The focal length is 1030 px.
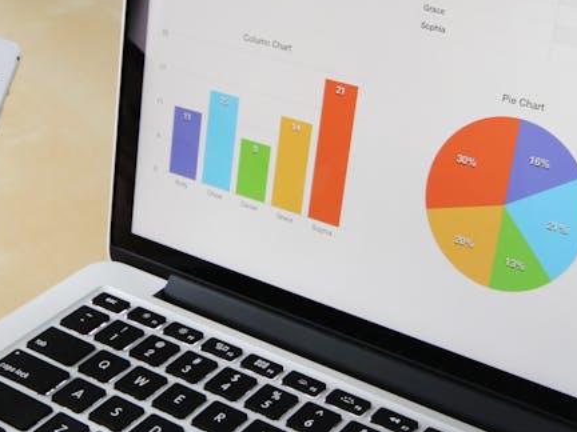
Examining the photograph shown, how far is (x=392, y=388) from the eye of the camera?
1.76ft

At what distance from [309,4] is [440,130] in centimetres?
10

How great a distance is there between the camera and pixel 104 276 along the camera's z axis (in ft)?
2.08

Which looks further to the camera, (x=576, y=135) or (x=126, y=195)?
(x=126, y=195)

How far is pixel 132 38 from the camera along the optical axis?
61cm

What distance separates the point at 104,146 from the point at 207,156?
0.28 metres

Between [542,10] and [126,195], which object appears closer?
[542,10]

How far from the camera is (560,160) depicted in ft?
1.56

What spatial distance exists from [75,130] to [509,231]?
0.48 m

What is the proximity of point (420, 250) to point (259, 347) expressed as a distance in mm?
108

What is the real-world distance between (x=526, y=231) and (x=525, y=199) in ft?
0.05

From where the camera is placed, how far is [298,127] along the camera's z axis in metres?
0.55

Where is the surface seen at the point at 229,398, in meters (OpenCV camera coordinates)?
(-0.03, 0.09, 0.52)

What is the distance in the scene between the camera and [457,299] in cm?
52

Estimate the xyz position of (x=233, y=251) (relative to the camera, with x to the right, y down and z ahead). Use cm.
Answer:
(-3, 2, 59)

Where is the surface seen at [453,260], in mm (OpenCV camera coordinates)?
(82, 22, 513)

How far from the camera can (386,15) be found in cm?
52

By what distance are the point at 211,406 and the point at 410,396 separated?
0.10 m

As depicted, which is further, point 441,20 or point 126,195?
point 126,195

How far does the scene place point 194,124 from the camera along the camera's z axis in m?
0.59

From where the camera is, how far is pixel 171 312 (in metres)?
0.59
